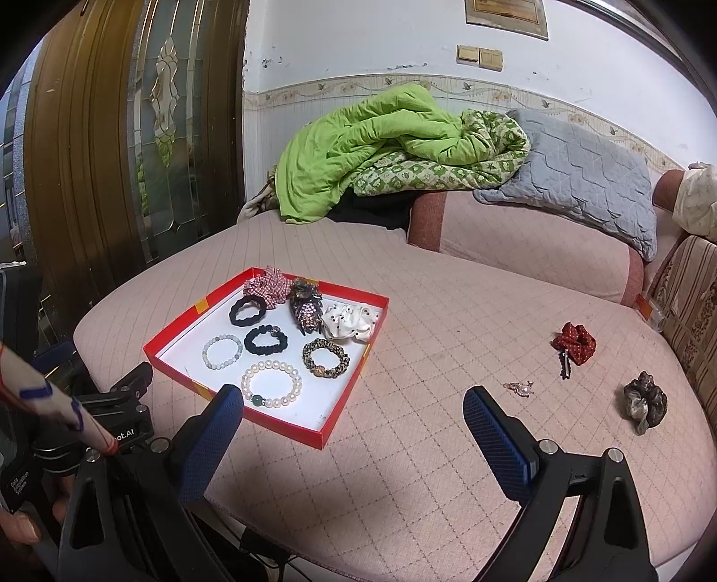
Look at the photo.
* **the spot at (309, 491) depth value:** 20.1 centimetres
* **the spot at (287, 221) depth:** 79.4 centimetres
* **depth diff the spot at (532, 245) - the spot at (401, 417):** 34.9 centimetres
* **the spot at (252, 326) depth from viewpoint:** 37.7 centimetres
